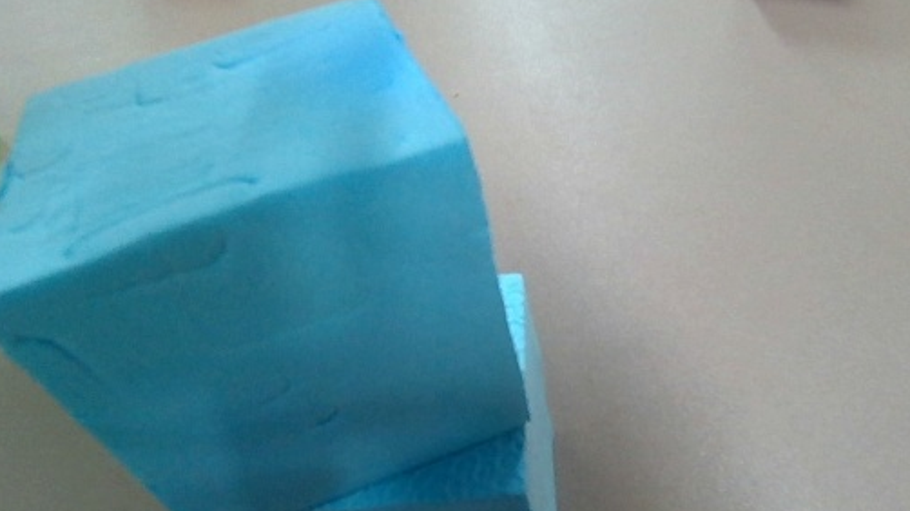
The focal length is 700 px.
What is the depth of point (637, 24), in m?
0.371
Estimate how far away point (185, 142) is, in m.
0.100
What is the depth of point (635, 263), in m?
0.251
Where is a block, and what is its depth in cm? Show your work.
Pixel: (234, 258)
Edge pixels: (9, 354), (483, 206)
Apparent size = √((483 - 9)² + (354 - 206)²) = 497 px
True size ≈ 6.5 cm
Distance from the camera = focal length × true size / apparent size = 700 × 6.5 / 497 = 9.2 cm
